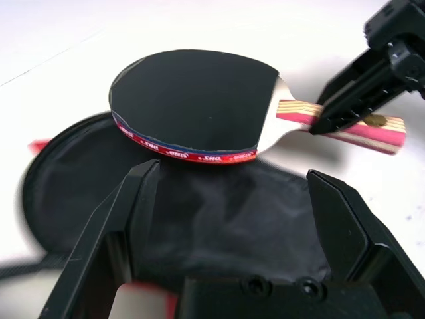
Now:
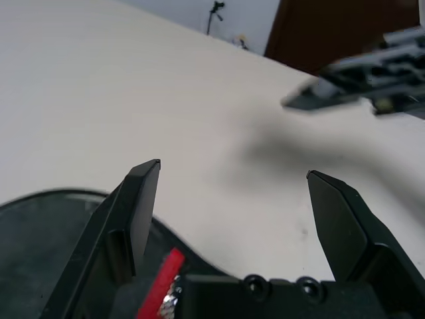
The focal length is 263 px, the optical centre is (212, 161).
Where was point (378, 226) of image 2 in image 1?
on the gripper
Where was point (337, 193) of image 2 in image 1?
on the gripper
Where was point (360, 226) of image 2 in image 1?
on the gripper
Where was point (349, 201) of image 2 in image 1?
on the gripper
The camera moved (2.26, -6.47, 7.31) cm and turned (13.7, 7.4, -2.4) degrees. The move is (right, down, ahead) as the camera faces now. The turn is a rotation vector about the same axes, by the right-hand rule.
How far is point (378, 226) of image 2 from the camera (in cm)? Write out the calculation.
In image 1: it moves with the camera, so can't triangulate
Depth ~ 8.2 cm
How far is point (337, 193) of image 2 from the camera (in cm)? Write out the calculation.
In image 1: it moves with the camera, so can't triangulate
Depth ~ 9.9 cm
